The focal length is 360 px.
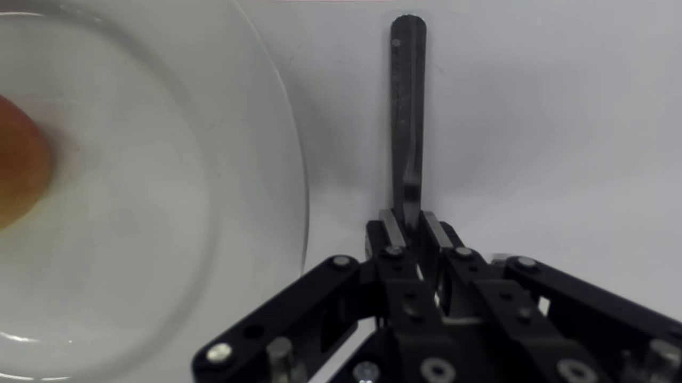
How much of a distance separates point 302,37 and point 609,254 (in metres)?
0.171

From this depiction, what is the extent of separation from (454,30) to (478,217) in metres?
0.085

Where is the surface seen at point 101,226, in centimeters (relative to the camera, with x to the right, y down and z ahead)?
(-10.6, 1.6, 16.6)

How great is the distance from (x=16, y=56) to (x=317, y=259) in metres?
0.160

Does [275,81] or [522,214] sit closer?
[275,81]

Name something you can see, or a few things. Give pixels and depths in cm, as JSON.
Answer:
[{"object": "fork handle", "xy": [408, 107], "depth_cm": 15.7}]

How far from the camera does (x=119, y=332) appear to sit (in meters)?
0.169

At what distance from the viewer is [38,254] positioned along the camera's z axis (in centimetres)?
16.8

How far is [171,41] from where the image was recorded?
0.150 metres

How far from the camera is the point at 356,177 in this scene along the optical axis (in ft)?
0.548

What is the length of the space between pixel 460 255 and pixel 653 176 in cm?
11.4

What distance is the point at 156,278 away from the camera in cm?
16.6

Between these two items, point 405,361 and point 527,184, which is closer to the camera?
point 405,361

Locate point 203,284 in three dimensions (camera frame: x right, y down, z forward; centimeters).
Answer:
(-5.9, 4.2, 16.3)

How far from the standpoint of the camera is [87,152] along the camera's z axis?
0.163 m

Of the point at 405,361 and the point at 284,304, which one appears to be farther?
the point at 284,304

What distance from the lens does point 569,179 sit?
0.165 m

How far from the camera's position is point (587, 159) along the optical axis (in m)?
0.164
